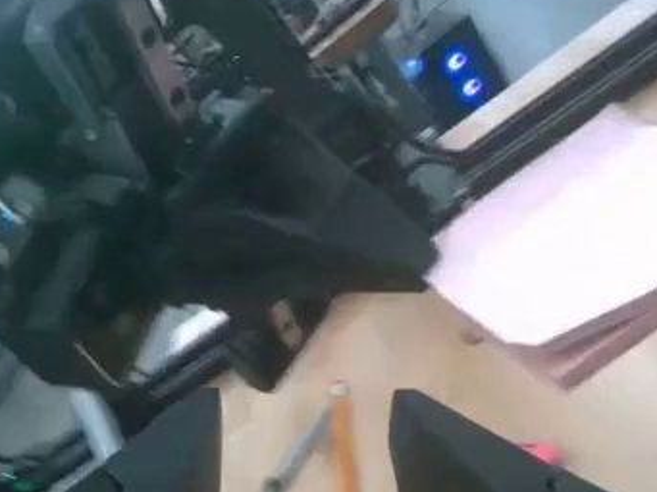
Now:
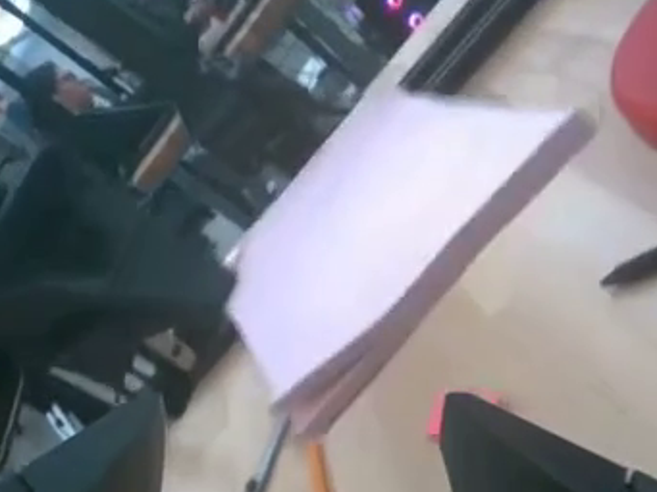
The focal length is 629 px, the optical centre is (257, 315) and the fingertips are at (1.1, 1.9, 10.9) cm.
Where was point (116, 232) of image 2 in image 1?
[323, 186]
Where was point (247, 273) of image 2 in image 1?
[452, 252]
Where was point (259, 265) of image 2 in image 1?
[465, 248]
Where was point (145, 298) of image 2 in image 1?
[342, 249]
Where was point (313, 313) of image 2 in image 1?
[545, 296]
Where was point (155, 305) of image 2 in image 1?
[348, 259]
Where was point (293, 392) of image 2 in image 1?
[543, 346]
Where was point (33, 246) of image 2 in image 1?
[239, 178]
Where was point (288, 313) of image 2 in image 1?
[508, 294]
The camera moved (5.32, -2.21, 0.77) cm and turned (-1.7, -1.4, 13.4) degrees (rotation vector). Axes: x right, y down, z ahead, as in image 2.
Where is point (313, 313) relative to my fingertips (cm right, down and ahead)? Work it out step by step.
In image 1: (545, 296)
Lens distortion: small
Without the rotation = (545, 296) rotated by (1.7, 1.4, -13.4) degrees = (550, 208)
Shift in x = 550 − 313 = 237 px
Pixels from centre = 550 − 257 = 293 px
Depth = (focal length × move right − pixels from centre × move ahead) ÷ shift = (629 × 5.32 − 293 × 0.77) ÷ 237 = (3346.28 − 225.61) ÷ 237 = 3120.67 ÷ 237 = 13.2 cm
Right of the camera = (x − centre x) × depth ÷ focal length = (313 − 257) × 13.2 ÷ 629 = 1.2 cm
Down from the camera = (y − centre y) × depth ÷ focal length = (313 − 315) × 13.2 ÷ 629 = 0.0 cm
Offset = (right, down, depth) − fingertips = (1.2, 0.0, 13.2) − (1.1, 1.9, 10.9) = (0.1, -1.9, 2.3) cm
Between the fingers? no
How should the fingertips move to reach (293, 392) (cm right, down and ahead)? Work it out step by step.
In image 1: (543, 346)
Lens distortion: small
Without the rotation = (543, 346) rotated by (1.7, 1.4, -13.4) degrees = (559, 258)
Shift in x = 559 − 293 = 266 px
Pixels from centre = 559 − 257 = 302 px
Depth = (focal length × move right − pixels from centre × move ahead) ÷ shift = (629 × 5.32 − 302 × 0.77) ÷ 266 = (3346.28 − 232.54) ÷ 266 = 3113.74 ÷ 266 = 11.7 cm
Right of the camera = (x − centre x) × depth ÷ focal length = (293 − 257) × 11.7 ÷ 629 = 0.7 cm
Down from the camera = (y − centre y) × depth ÷ focal length = (392 − 315) × 11.7 ÷ 629 = 1.4 cm
Offset = (right, down, depth) − fingertips = (0.7, 1.4, 11.7) − (1.1, 1.9, 10.9) = (-0.4, -0.5, 0.8) cm
Between the fingers? maybe
